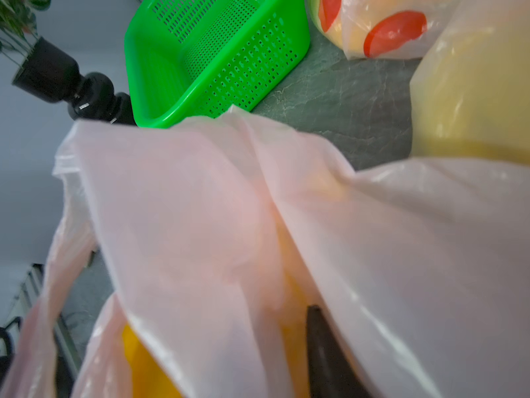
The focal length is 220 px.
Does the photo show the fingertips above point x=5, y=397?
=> yes
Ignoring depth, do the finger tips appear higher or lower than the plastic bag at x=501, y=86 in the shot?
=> lower
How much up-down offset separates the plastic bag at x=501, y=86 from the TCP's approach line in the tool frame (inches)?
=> up by 3.3 inches
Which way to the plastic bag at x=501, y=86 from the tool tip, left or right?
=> right
